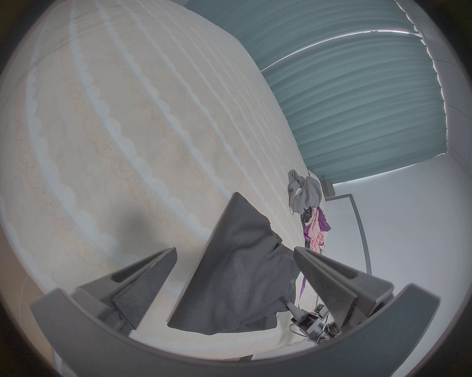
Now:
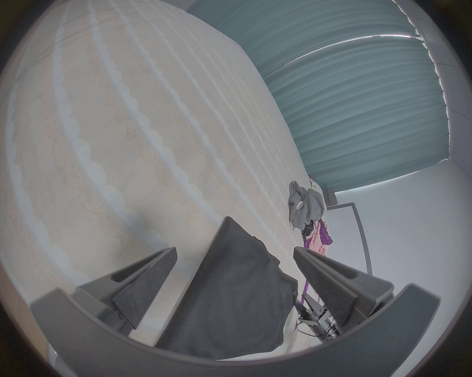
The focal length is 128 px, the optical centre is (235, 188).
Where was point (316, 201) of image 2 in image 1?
[314, 188]
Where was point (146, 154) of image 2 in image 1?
[168, 134]
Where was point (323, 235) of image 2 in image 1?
[322, 222]
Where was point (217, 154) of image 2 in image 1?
[225, 139]
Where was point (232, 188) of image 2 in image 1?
[238, 169]
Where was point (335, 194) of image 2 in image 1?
[333, 185]
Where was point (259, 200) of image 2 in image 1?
[262, 183]
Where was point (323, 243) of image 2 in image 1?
[321, 229]
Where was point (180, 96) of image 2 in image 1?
[192, 88]
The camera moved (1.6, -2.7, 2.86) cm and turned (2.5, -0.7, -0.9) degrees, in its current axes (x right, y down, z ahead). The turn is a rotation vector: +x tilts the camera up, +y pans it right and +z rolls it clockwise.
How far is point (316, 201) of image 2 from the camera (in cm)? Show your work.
Same point in image 1: (314, 188)
Lens distortion: too large to triangulate
Depth by eye ≈ 47.4 cm
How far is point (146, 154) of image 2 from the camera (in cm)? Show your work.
Same point in image 1: (168, 134)
Lens distortion: too large to triangulate
Depth by eye ≈ 12.3 cm
